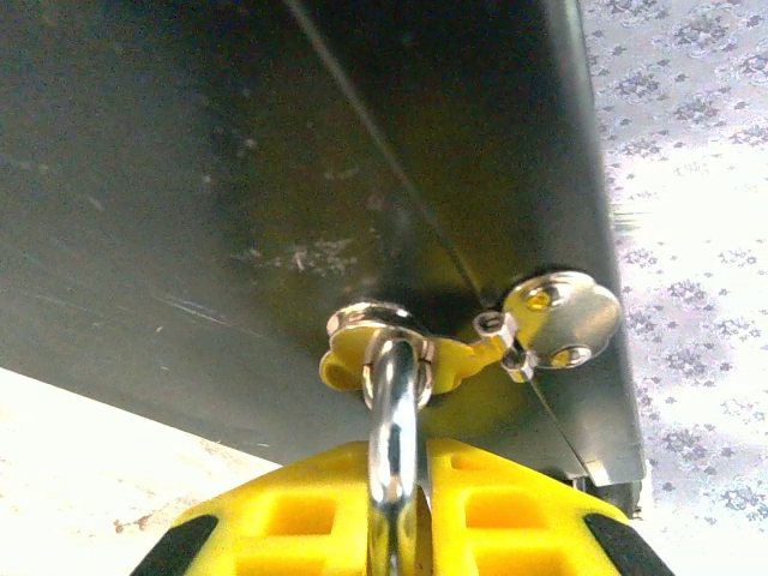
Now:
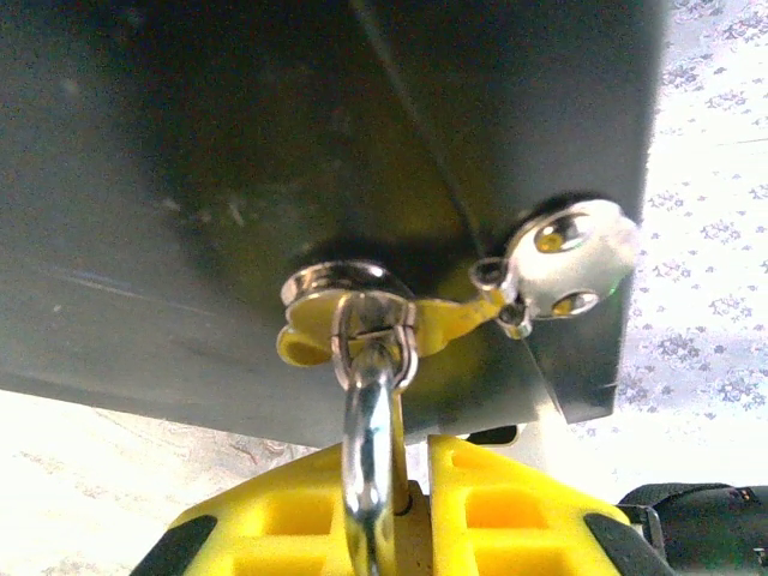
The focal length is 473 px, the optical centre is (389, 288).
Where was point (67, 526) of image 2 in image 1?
[193, 471]
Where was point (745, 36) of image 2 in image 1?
out of view
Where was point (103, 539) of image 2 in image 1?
[213, 487]
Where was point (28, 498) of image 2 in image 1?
[173, 444]
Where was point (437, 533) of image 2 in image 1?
on the gripper
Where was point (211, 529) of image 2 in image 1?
on the gripper
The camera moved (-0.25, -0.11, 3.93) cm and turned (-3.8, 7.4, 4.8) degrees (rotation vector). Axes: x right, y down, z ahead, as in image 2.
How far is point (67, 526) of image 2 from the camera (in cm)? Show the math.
In image 1: (193, 471)
Lens distortion: small
With the camera's turn undone = (193, 471) rotated by (3.8, -7.4, -4.8) degrees = (139, 465)
Disparity in x = 139 - 67 = 72 px
Pixels from centre = 139 - 389 = -250 px
Depth = (focal length · move right - pixels from centre · move ahead) / disparity = (473 · (-0.25) - (-250) · 3.93) / 72 = (-118.25 - (-982.5)) / 72 = 864.25 / 72 = 12.0 cm
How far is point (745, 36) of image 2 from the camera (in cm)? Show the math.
In image 1: out of view, so can't triangulate
Depth ≈ 55.1 cm
